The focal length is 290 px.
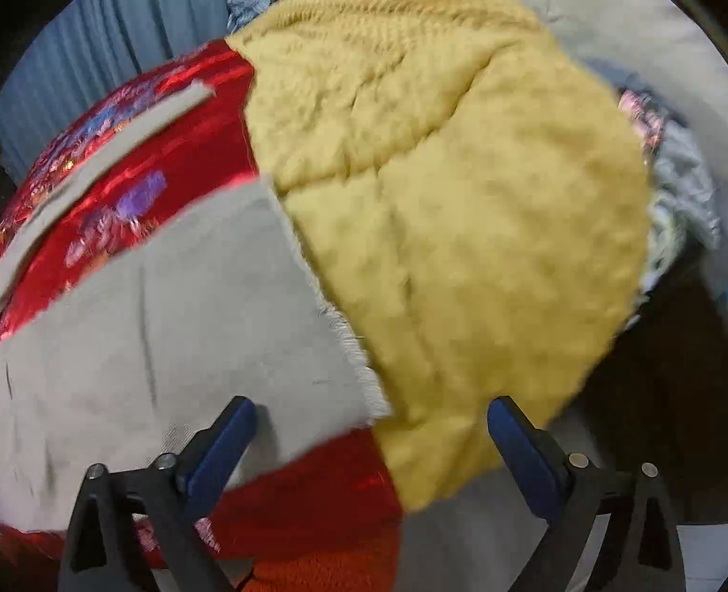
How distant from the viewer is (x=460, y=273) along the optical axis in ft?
0.505

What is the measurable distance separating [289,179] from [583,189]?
8.17 inches

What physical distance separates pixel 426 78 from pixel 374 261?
0.210 m

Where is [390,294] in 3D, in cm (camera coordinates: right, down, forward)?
(1.5, -0.1, 16.0)

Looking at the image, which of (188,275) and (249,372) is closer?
(249,372)

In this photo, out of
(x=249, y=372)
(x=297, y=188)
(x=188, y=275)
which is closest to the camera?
(x=249, y=372)

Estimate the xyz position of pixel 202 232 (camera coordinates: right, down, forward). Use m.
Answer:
(-0.112, -0.046, 0.178)

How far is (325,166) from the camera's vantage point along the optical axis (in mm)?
220

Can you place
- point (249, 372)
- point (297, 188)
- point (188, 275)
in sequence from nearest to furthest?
point (249, 372)
point (188, 275)
point (297, 188)

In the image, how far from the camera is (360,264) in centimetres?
17.1

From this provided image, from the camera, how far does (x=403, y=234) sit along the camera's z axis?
17.6 cm

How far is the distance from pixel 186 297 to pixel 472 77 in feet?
0.960

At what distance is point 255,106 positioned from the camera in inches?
12.01

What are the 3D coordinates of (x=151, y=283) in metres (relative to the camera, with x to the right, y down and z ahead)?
(-0.151, -0.012, 0.166)

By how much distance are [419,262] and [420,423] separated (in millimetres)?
89

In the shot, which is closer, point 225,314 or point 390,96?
point 225,314

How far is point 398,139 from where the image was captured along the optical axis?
0.232m

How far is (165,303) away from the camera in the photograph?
0.511ft

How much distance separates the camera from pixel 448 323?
14.9cm

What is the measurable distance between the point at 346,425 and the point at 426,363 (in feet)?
0.174

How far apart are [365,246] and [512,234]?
3.43 inches

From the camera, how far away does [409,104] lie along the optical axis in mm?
234

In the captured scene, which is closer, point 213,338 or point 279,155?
point 213,338
